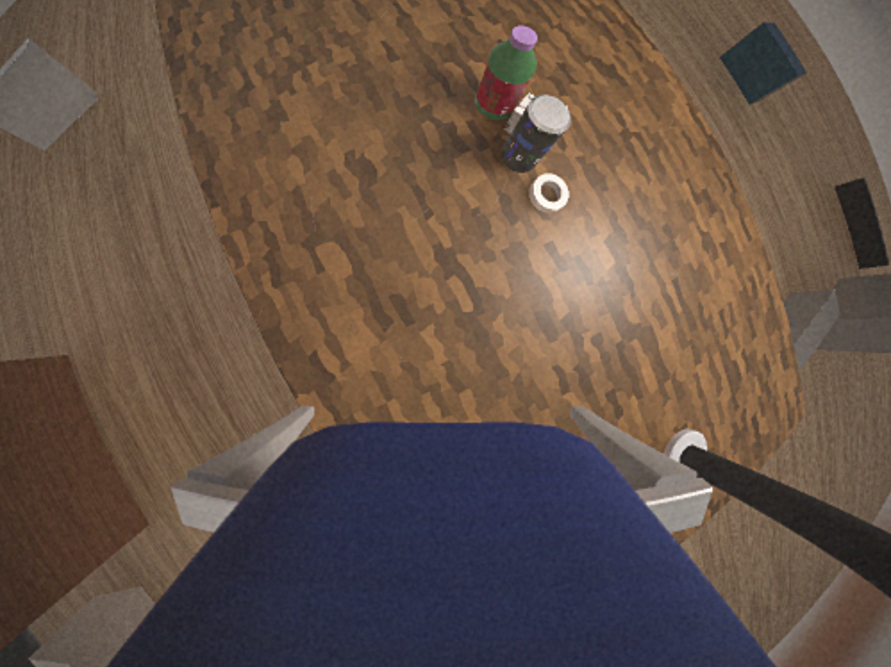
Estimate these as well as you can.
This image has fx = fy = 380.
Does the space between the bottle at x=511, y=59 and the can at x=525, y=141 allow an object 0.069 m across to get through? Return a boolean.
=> false
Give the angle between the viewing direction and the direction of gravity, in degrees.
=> 6°
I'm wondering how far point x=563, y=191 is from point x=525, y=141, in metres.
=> 0.108 m
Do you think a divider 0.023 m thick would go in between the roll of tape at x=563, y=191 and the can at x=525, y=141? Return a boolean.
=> false
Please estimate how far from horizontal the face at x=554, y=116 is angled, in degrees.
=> 0°
